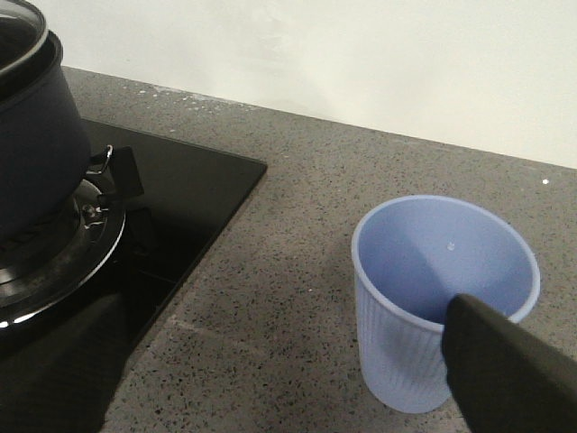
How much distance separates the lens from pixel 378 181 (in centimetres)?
40.5

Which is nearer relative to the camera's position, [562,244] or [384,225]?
[384,225]

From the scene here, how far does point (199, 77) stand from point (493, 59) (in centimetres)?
31.0

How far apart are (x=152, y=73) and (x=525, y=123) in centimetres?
41.2

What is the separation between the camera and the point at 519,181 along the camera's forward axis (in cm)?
39.8

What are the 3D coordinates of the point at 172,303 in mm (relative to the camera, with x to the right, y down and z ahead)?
(-84, 68, 312)

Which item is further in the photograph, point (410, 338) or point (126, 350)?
point (410, 338)

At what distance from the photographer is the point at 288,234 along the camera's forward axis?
1.181ft

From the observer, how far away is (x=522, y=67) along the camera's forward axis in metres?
0.384

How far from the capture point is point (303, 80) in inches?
18.48

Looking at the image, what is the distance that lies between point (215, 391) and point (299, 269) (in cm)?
10.5

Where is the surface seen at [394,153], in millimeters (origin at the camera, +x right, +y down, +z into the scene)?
(100, -52, 433)

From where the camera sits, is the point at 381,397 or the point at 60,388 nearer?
the point at 60,388

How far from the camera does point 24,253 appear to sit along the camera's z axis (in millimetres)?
305

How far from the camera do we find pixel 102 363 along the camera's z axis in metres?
0.087

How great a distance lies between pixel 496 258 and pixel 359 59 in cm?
27.6

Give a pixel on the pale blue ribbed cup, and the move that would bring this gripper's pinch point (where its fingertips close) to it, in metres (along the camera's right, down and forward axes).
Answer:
[432, 270], offset (0.076, 0.003, 0.125)

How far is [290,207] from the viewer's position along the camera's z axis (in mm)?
384
